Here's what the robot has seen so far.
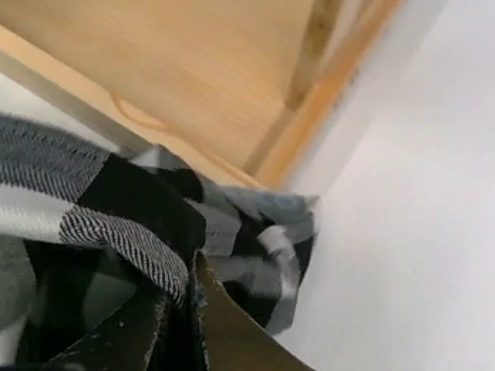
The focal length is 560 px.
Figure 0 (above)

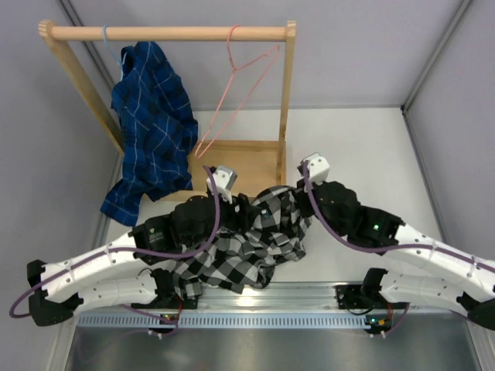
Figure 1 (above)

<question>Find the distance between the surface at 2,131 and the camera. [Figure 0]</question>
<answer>13.6cm</answer>
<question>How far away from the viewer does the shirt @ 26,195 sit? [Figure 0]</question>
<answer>11.5cm</answer>
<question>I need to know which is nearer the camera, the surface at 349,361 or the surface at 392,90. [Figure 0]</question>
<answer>the surface at 349,361</answer>
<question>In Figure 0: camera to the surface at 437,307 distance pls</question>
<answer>38.7cm</answer>
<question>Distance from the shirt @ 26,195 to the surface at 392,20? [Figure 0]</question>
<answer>40.7cm</answer>
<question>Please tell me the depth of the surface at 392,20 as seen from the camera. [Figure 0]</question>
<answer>46.2cm</answer>
